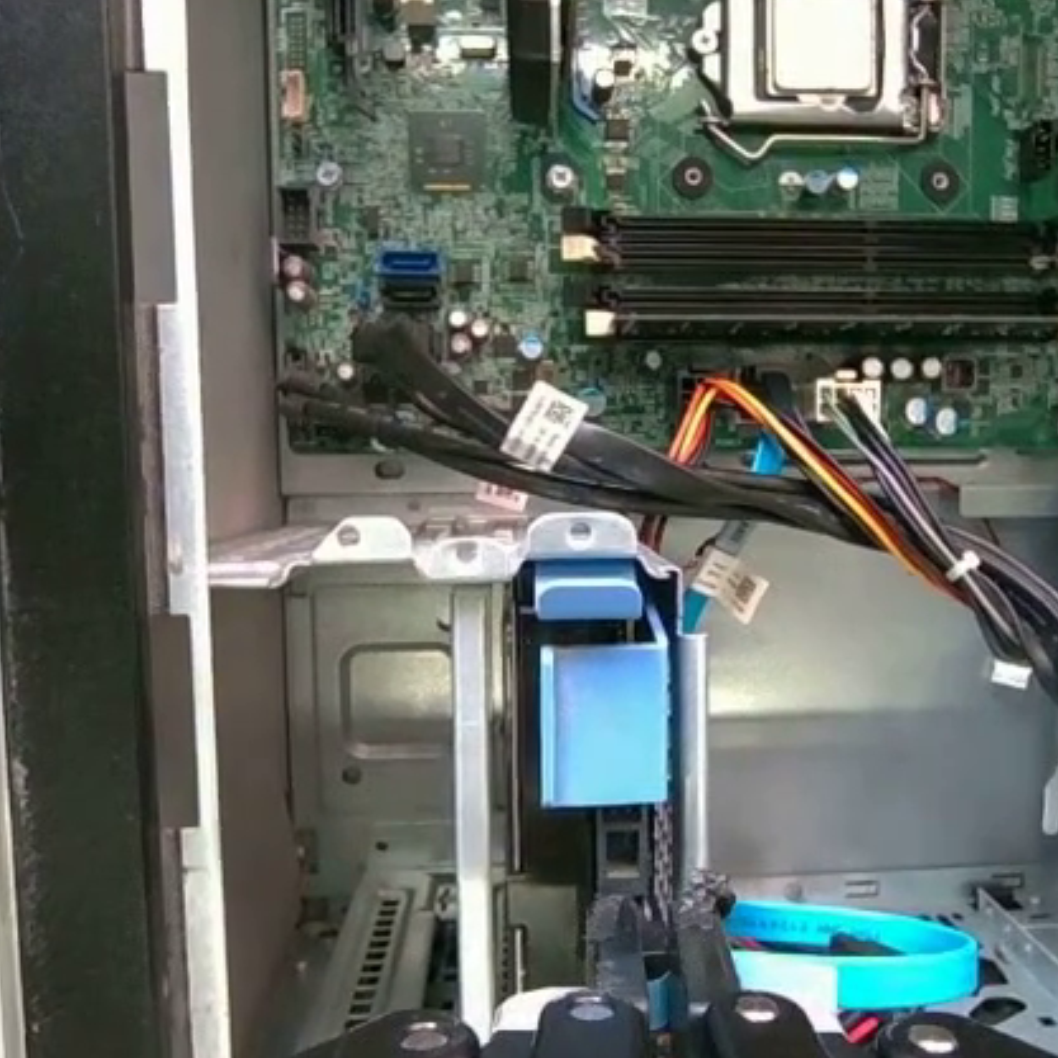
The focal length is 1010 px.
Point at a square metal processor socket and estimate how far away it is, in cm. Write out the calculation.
Pixel: (823, 26)
Opposite edges: (767, 39), (876, 39)
Apparent size = 876 - 767 = 109 px
Physical size ≈ 3.3 cm
Depth = focal length × physical size / apparent size = 1010 × 3.3 / 109 = 30.6 cm
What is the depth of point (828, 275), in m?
0.296
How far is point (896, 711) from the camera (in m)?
0.334
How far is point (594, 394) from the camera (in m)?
0.295
